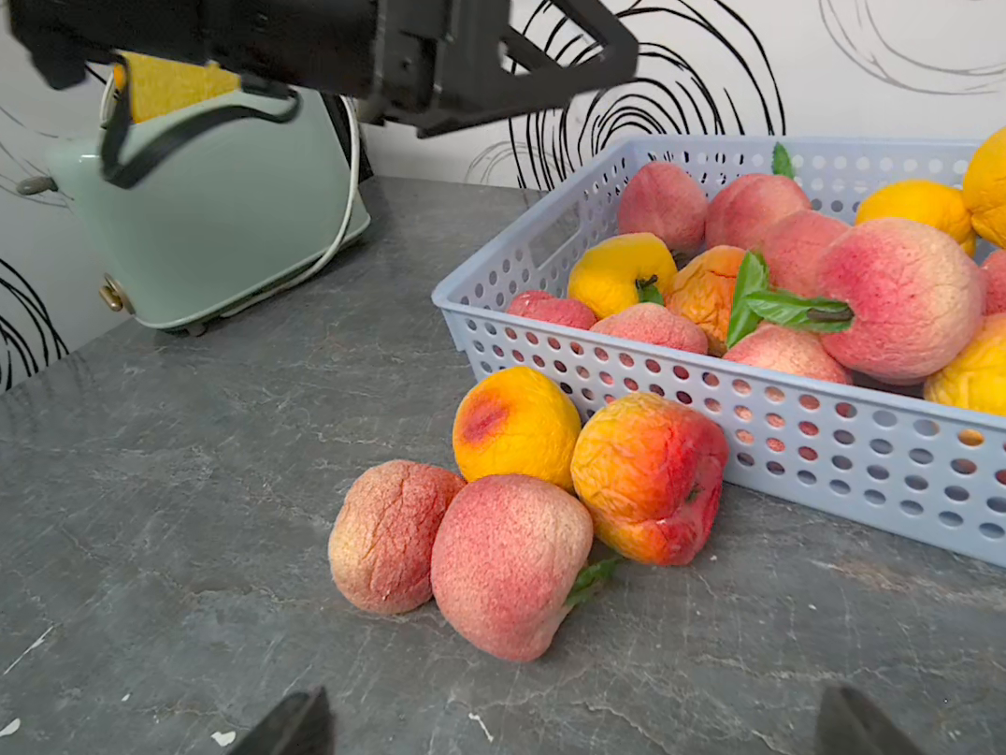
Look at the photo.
> Would you say the orange-yellow peach at x=652, y=450 is narrower than 20 centimetres?
Yes.
> Pretend the robot grabs the orange-yellow peach at x=652, y=450 and brings it to the wrinkled pink peach at x=895, y=267. Does the gripper carry it left or right in the frame?
Right.
> To bring the basket at x=1000, y=489 to the orange-yellow peach at x=652, y=450, should the robot move it toward the left or the right side of the image?
Left.
> Which direction on screen, down or up, brings the wrinkled pink peach at x=895, y=267 to the basket at x=1000, y=489?
Down.
> With respect to the picture, does the wrinkled pink peach at x=895, y=267 head down or up to reach the orange-yellow peach at x=652, y=450?
Down.
